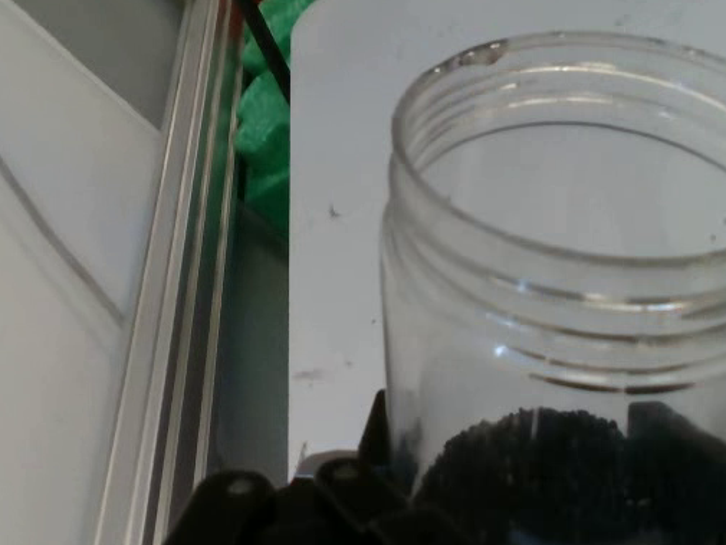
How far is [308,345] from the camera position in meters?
0.523

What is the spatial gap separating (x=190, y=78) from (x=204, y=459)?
449 millimetres

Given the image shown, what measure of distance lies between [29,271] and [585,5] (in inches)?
17.81

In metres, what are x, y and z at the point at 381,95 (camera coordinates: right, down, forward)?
(0.014, -0.128, 0.631)

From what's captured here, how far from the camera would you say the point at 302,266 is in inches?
22.57

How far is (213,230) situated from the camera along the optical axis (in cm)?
76.6

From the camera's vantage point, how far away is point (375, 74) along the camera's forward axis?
25.73 inches

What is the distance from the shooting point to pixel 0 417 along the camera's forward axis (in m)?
0.605

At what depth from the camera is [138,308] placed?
2.303ft

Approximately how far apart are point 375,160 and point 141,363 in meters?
0.235

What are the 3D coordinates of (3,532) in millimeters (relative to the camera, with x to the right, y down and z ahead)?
(-233, 169, 568)

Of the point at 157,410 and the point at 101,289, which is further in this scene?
the point at 101,289

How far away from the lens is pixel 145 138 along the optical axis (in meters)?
0.880

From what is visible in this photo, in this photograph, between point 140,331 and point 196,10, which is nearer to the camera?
point 140,331

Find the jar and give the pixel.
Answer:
[591,321]

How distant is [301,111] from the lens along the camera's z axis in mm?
696

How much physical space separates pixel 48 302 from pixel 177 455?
0.181 m

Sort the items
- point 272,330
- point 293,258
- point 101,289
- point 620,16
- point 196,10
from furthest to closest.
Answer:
point 196,10
point 272,330
point 101,289
point 293,258
point 620,16
